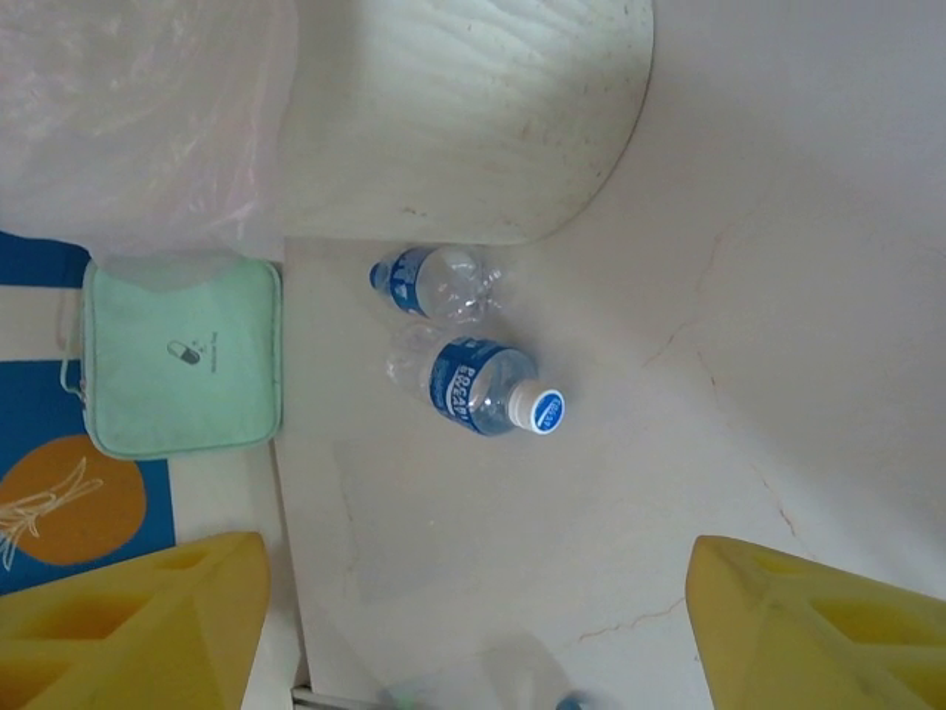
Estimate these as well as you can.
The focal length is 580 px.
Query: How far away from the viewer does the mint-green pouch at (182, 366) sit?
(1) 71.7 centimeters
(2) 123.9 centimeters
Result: (1) 71.7 centimeters
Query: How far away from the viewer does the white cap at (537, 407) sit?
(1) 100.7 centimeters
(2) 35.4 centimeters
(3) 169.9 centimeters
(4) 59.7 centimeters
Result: (2) 35.4 centimeters
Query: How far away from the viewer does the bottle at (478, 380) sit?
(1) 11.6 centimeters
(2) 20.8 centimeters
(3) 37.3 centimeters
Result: (3) 37.3 centimeters
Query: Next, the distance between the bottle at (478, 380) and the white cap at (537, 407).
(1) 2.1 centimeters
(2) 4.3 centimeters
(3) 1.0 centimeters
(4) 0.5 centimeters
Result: (2) 4.3 centimeters
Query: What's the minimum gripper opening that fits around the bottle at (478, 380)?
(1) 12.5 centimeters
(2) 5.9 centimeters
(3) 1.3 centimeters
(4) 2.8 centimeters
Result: (2) 5.9 centimeters
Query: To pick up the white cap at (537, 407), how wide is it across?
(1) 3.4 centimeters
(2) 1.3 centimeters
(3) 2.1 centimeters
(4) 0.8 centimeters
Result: (1) 3.4 centimeters
